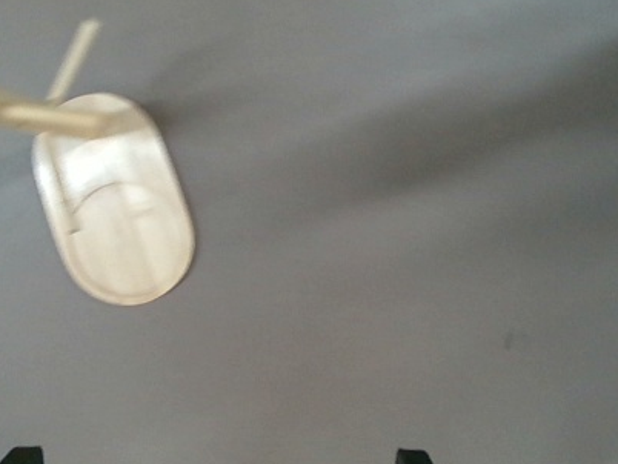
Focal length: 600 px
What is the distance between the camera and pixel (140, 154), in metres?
0.593m
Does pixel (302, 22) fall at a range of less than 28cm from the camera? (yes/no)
No
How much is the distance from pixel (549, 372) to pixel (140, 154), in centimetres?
49.8cm
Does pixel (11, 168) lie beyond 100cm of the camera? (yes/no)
No
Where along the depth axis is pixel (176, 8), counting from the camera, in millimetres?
591mm
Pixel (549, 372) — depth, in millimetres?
670mm
